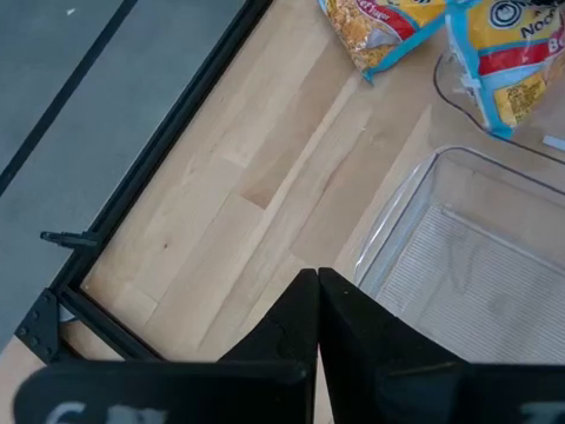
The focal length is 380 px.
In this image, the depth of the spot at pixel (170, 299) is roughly 41 cm.
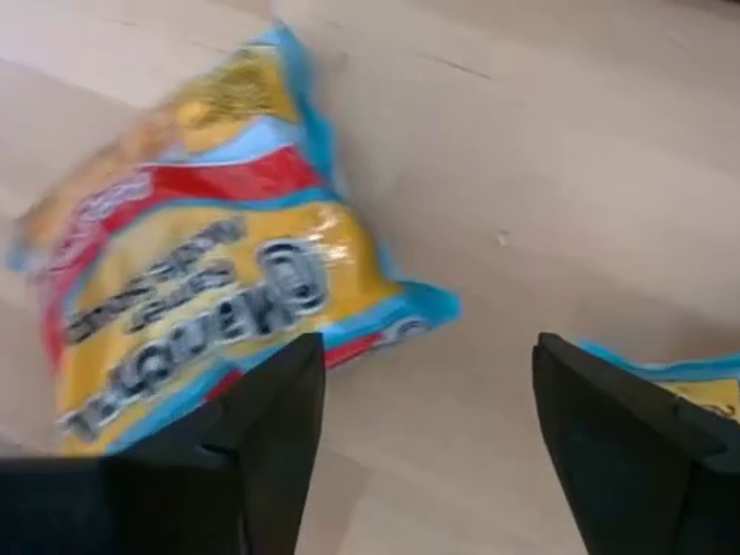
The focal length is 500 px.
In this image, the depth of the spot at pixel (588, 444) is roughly 8 cm.
